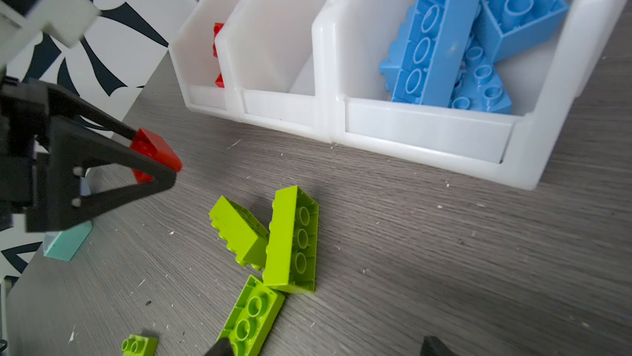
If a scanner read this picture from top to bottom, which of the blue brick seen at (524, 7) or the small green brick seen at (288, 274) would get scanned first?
the blue brick
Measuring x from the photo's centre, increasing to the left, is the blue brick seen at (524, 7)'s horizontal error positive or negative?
negative
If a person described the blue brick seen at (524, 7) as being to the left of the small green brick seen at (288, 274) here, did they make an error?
yes
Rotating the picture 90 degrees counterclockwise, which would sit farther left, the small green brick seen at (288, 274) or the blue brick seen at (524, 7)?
the blue brick
